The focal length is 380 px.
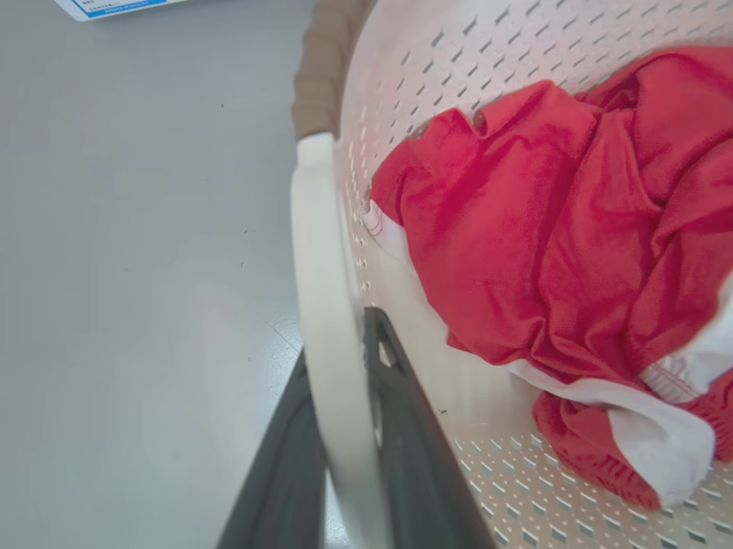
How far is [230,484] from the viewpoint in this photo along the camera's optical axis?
8.60 inches

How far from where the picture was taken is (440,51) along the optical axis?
0.441ft

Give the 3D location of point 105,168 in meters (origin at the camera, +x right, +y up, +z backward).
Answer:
(-0.149, 0.060, -0.202)

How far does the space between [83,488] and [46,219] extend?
160 mm

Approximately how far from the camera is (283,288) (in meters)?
0.214

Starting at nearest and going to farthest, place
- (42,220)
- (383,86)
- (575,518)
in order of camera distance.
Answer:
(383,86) < (575,518) < (42,220)

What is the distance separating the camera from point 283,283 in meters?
0.214

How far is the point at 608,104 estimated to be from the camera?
18.6 cm

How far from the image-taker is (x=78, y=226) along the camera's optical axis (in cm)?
20.3

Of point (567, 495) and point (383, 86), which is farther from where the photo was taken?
point (567, 495)

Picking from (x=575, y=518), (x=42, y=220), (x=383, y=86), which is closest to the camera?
(x=383, y=86)

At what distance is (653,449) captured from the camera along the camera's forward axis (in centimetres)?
13.5

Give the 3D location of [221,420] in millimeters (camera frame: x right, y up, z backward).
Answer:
(-86, -86, -216)

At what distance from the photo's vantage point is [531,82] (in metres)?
0.176

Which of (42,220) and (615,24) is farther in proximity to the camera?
(42,220)

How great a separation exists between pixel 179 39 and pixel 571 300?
0.841 feet

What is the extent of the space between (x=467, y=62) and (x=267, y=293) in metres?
0.154

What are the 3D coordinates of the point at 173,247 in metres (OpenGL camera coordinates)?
(-0.111, 0.016, -0.208)

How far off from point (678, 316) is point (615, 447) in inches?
2.49

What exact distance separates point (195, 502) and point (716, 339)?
27.2cm

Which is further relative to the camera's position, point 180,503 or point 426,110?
point 180,503

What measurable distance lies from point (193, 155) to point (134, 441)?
0.171 meters

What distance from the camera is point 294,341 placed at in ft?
0.709
